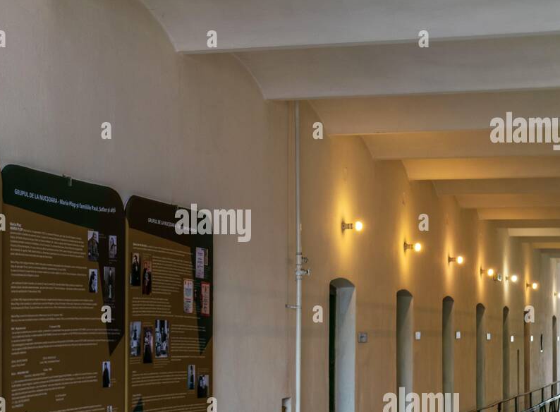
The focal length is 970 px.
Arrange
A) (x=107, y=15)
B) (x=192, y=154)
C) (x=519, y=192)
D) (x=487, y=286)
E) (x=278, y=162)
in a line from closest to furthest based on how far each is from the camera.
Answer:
(x=107, y=15), (x=192, y=154), (x=278, y=162), (x=519, y=192), (x=487, y=286)

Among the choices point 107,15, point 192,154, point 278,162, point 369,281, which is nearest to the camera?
point 107,15

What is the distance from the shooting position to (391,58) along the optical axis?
5.85m

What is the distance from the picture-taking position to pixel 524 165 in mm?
9993

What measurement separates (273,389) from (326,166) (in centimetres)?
198

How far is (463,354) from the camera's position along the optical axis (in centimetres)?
1293

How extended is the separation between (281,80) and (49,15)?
246cm

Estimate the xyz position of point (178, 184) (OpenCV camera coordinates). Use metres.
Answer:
(-0.53, -0.11, 4.99)

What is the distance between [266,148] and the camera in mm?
6282

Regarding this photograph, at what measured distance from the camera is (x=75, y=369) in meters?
3.82

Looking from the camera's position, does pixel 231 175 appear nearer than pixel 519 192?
Yes

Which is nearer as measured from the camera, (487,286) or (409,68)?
(409,68)

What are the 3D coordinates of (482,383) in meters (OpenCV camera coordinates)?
(2.95, 2.60, 14.29)

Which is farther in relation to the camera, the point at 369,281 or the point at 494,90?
the point at 369,281

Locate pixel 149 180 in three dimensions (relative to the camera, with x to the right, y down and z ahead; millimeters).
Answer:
(-630, -121, 4644)

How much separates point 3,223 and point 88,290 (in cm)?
67

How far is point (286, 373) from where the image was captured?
255 inches

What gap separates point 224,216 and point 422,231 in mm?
5652

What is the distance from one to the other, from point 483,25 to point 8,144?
2.36m

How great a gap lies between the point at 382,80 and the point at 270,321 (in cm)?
166

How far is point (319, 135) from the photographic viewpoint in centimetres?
731

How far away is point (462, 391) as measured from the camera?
12680mm

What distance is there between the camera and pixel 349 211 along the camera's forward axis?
319 inches
